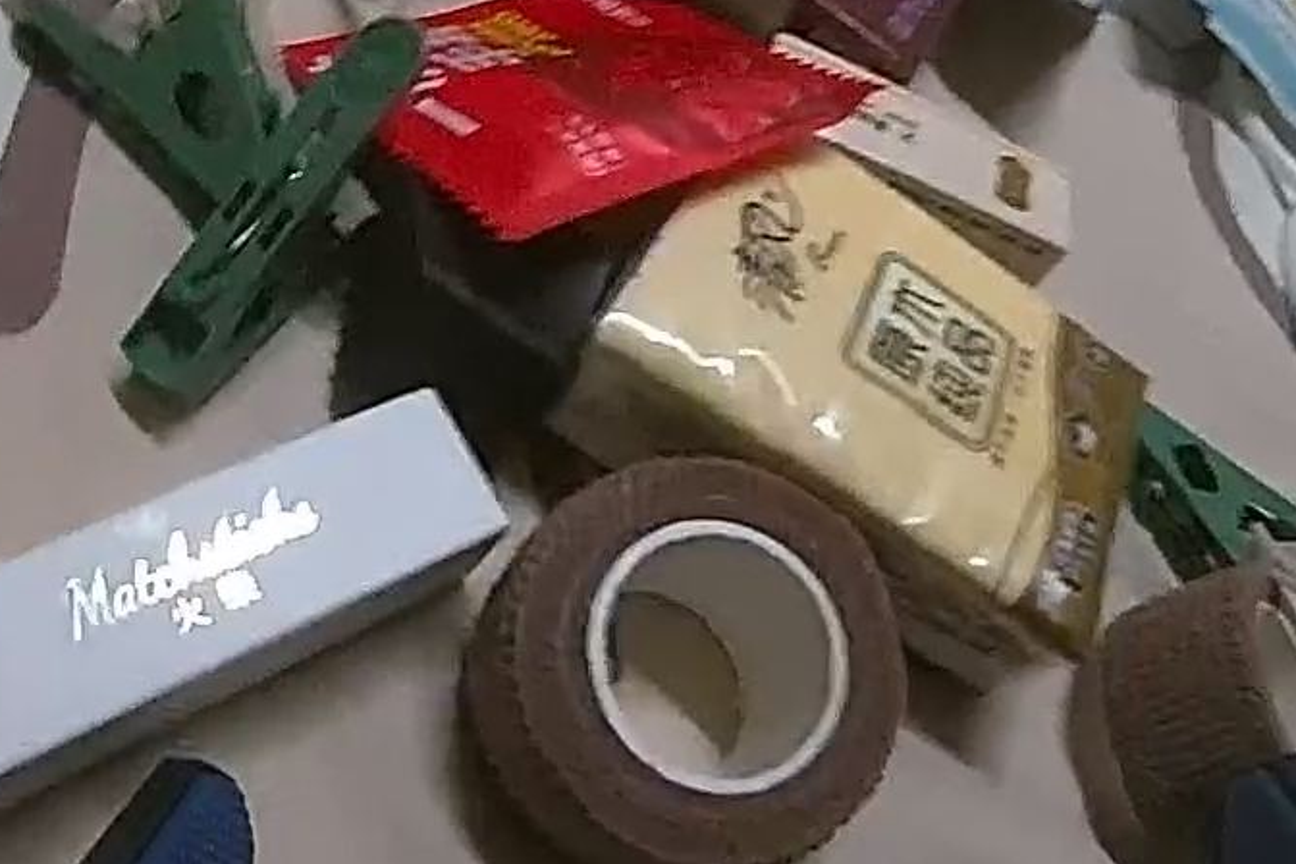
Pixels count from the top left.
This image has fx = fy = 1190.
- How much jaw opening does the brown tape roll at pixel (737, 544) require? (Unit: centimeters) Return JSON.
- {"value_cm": 4.8}
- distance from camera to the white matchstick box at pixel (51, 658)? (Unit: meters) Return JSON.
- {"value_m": 0.097}
